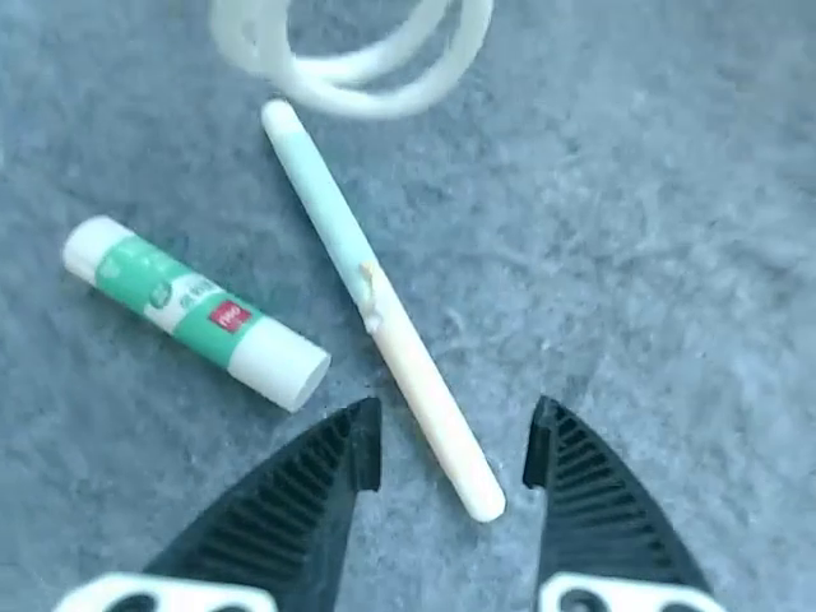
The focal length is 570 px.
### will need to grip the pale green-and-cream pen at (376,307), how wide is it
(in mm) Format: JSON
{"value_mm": 12}

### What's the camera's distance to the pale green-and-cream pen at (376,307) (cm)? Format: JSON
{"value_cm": 16.9}

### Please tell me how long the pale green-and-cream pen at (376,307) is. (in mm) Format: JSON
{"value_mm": 145}

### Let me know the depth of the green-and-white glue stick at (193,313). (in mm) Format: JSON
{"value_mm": 160}

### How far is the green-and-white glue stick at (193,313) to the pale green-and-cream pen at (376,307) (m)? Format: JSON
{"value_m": 0.051}

